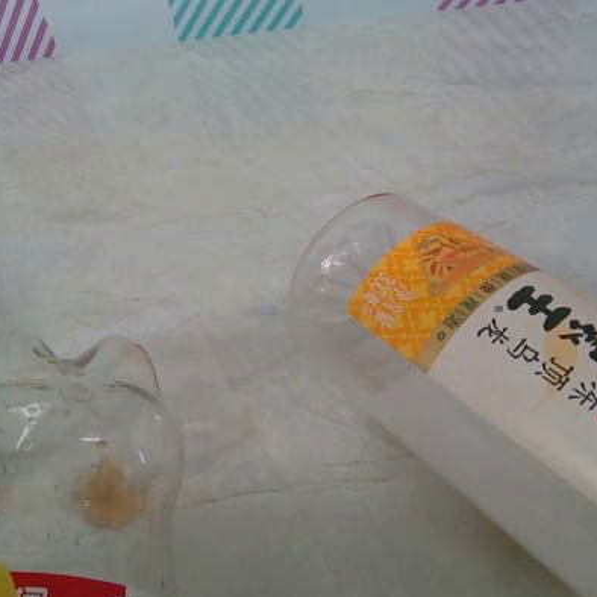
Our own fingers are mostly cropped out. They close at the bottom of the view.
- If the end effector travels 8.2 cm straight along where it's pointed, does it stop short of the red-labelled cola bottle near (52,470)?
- no
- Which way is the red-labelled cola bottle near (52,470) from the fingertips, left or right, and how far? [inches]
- 2.2 in left
